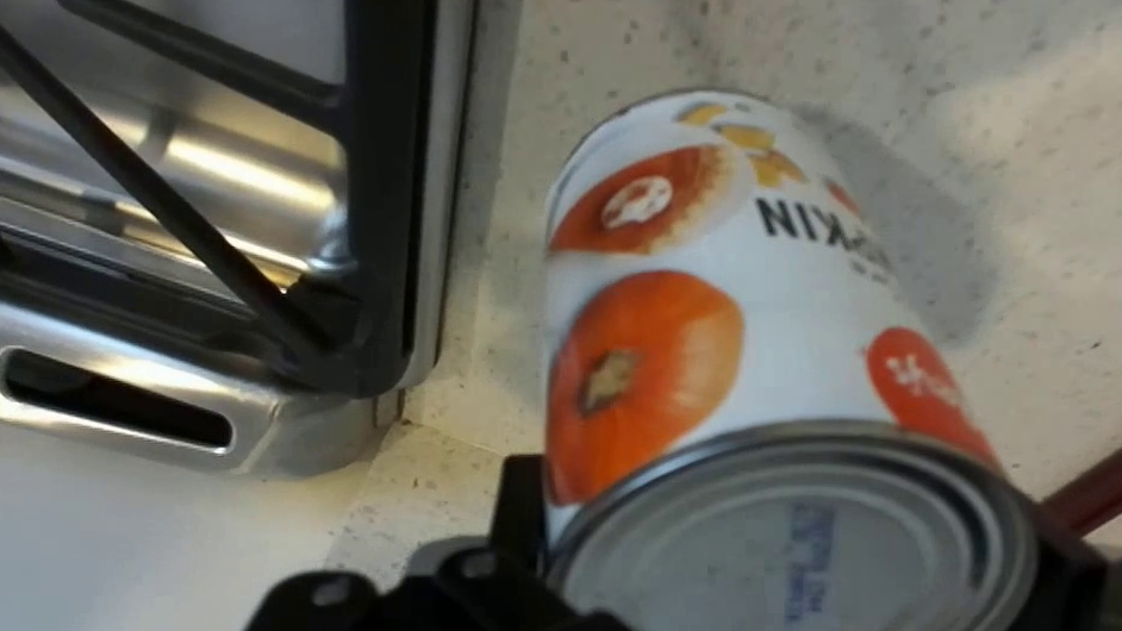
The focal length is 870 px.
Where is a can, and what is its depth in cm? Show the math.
Location: (789, 513)
Edges: (547, 525), (916, 319)
Size in the image = sqrt((916 - 547)^2 + (525 - 319)^2) = 423 px
True size: about 6.7 cm
Depth = focal length * true size / size in the image = 870 * 6.7 / 423 = 13.8 cm
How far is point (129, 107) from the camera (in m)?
0.322
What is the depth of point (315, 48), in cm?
27.9
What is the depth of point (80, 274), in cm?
31.7
